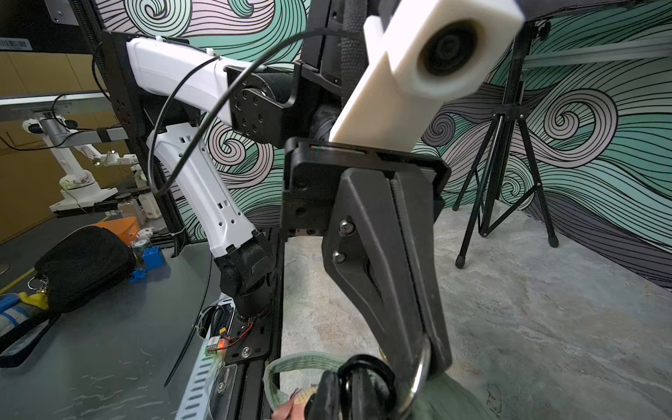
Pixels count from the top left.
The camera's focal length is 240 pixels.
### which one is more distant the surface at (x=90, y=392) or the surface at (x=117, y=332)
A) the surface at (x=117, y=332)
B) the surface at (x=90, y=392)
A)

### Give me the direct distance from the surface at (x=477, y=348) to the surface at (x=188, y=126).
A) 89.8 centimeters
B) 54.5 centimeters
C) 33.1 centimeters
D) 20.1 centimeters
B)

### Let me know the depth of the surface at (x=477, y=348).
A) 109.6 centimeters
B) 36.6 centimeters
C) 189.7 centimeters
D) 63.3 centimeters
B)

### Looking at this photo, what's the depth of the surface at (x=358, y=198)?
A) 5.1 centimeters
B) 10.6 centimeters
B)

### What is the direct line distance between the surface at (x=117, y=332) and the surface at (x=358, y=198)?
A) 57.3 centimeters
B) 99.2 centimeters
A)

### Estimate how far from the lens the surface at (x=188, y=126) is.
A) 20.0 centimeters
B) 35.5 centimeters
B)

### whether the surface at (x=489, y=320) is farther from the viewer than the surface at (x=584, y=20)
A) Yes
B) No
B)

